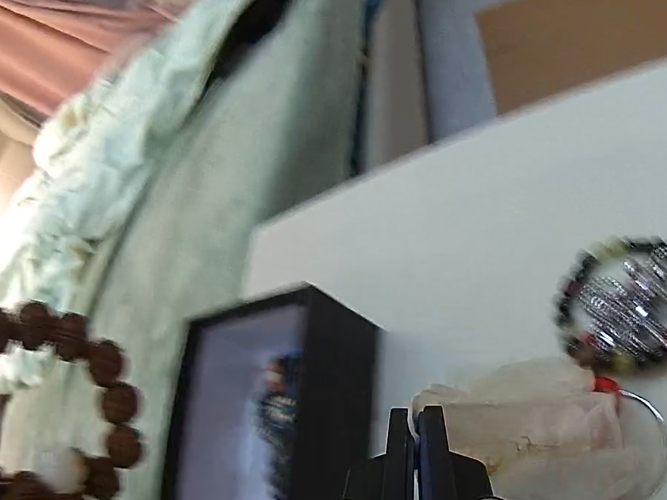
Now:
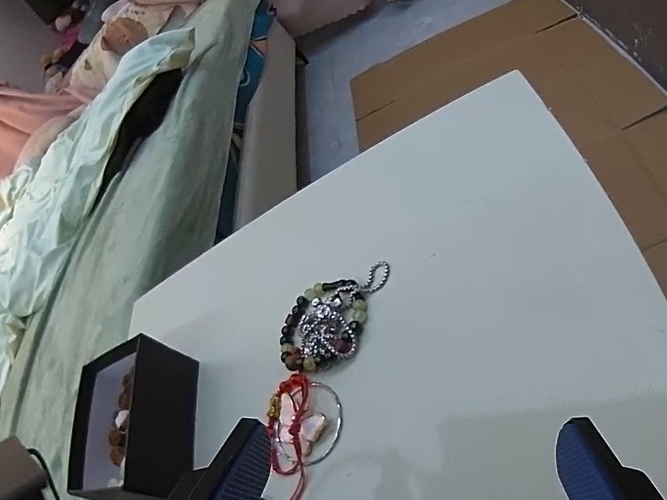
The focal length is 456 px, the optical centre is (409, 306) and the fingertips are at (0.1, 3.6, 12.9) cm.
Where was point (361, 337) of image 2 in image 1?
out of view
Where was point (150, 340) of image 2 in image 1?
[320, 293]
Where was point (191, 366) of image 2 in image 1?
[369, 334]
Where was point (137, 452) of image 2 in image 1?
[302, 457]
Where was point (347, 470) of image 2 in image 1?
out of view
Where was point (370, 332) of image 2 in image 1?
out of view
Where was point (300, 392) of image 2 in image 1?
[606, 404]
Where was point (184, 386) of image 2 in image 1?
[360, 363]
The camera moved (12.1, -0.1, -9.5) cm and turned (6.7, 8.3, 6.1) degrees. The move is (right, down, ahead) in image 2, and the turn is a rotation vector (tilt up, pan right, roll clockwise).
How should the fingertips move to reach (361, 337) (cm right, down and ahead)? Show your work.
Match in image 1: out of view, so can't triangulate
Depth: about 26.6 cm
Right of the camera = (x - centre x) * depth / focal length = (361 - 409) * 26.6 / 456 = -2.8 cm
Down from the camera = (y - centre y) * depth / focal length = (337 - 306) * 26.6 / 456 = 1.8 cm
Offset = (right, down, depth) - fingertips = (-2.8, 1.8, 26.6) - (0.1, 3.6, 12.9) = (-2.9, -1.8, 13.7) cm
Would closing now pinch that exact spot? no
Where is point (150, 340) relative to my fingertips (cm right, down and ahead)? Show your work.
Match in image 1: (320, 293)
Lens distortion: too large to triangulate
Depth: about 29.3 cm
Right of the camera: about -18.8 cm
Down from the camera: about 2.4 cm
Offset = (right, down, depth) - fingertips = (-18.8, 2.4, 29.3) - (0.1, 3.6, 12.9) = (-18.9, -1.2, 16.4) cm
Would closing now pinch that exact spot? no
